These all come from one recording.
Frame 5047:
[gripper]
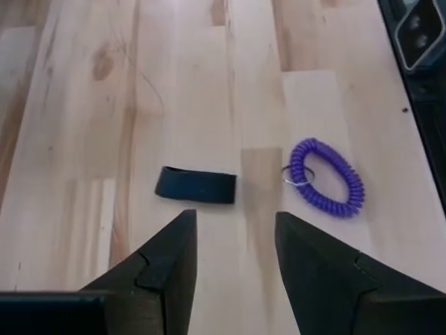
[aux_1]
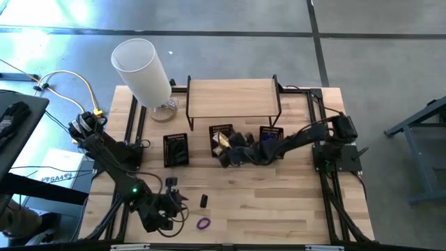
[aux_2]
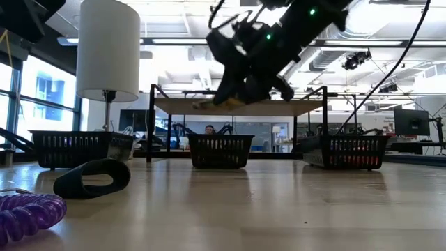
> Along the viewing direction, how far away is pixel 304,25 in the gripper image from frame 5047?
approximately 29.3 centimeters
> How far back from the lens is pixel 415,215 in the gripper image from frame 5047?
approximately 22.2 centimeters
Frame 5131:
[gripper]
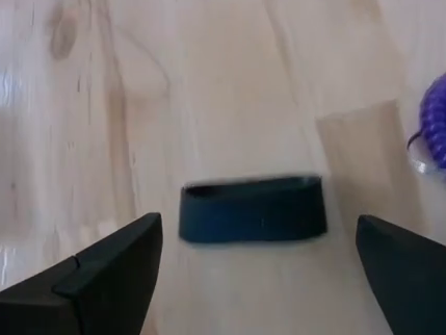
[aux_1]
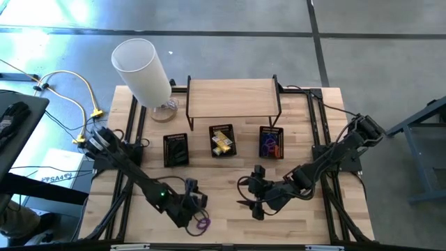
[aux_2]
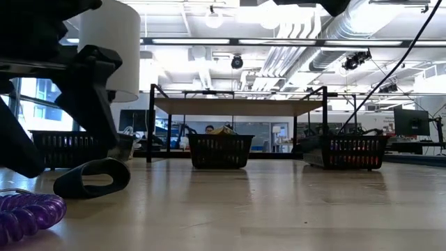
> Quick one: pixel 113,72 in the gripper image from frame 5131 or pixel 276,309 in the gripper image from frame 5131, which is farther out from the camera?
pixel 113,72 in the gripper image from frame 5131
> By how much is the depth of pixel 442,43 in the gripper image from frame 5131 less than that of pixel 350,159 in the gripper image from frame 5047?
10.9 centimeters
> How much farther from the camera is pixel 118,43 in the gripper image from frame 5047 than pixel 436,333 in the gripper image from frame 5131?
22.2 centimeters
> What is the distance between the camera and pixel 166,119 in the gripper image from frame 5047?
approximately 25.8 centimeters
